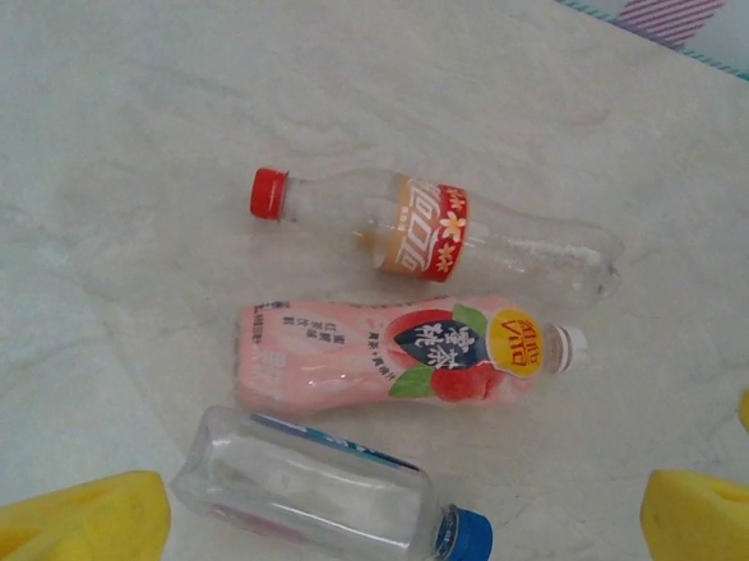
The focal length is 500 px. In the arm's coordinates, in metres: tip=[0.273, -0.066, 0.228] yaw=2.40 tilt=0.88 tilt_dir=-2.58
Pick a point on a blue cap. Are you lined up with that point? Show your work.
Blue cap: at (472, 541)
Where the gripper would land if it went straight down: (298, 505)
Gap right in the image ≈ 0.093 m
Gap up in the image ≈ -0.018 m
Image right, in the arm's axes = (cos(yaw), sin(yaw)) = (cos(2.40), sin(2.40)) = (-0.737, 0.675)
Image up, in the arm's axes = (-sin(yaw), cos(yaw)) = (-0.675, -0.737)
Move = gap right × image right + gap up × image up = 0.093 × (-0.737, 0.675) + (-0.018) × (-0.675, -0.737) = (-0.056, 0.076) m
Goal = tip + move = (0.273, -0.066) + (-0.056, 0.076) = (0.217, 0.010) m
Length of the move = √((-0.056)² + 0.076²) = 0.094 m
Lined up (within 0.02 m)? 0.094 ≥ 0.02, so no
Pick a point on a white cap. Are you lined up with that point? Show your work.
White cap: at (576, 346)
Where the gripper would land if it went straight down: (298, 505)
Gap right in the image ≈ 0.162 m
Gap up in the image ≈ 0.091 m
Image right, in the arm's axes = (cos(yaw), sin(yaw)) = (cos(2.40), sin(2.40)) = (-0.737, 0.675)
Image up, in the arm's axes = (-sin(yaw), cos(yaw)) = (-0.675, -0.737)
Move = gap right × image right + gap up × image up = 0.162 × (-0.737, 0.675) + 0.091 × (-0.675, -0.737) = (-0.181, 0.042) m
Goal = tip + move = (0.273, -0.066) + (-0.181, 0.042) = (0.092, -0.024) m
Length of the move = √((-0.181)² + 0.042²) = 0.186 m
Lined up (within 0.02 m)? 0.186 ≥ 0.02, so no
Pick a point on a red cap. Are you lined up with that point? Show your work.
Red cap: at (268, 194)
Where the gripper would land if it went straight down: (298, 505)
Gap right in the image ≈ -0.029 m
Gap up in the image ≈ 0.168 m
Image right, in the arm's axes = (cos(yaw), sin(yaw)) = (cos(2.40), sin(2.40)) = (-0.737, 0.675)
Image up, in the arm's axes = (-sin(yaw), cos(yaw)) = (-0.675, -0.737)
Move = gap right × image right + gap up × image up = -0.029 × (-0.737, 0.675) + 0.168 × (-0.675, -0.737) = (-0.092, -0.143) m
Goal = tip + move = (0.273, -0.066) + (-0.092, -0.143) = (0.181, -0.209) m
Length of the move = √((-0.092)² + (-0.143)²) = 0.170 m
Lined up (within 0.02 m)? 0.170 ≥ 0.02, so no
